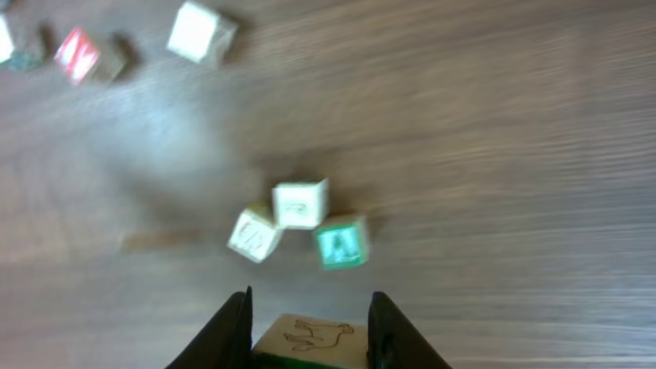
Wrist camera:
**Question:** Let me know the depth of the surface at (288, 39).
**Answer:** 26.5 cm

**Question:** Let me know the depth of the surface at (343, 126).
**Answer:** 26.8 cm

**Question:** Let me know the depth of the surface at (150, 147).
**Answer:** 30.6 cm

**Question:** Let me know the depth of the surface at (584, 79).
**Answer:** 23.2 cm

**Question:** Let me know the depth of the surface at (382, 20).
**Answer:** 25.0 cm

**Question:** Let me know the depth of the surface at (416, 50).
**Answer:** 24.9 cm

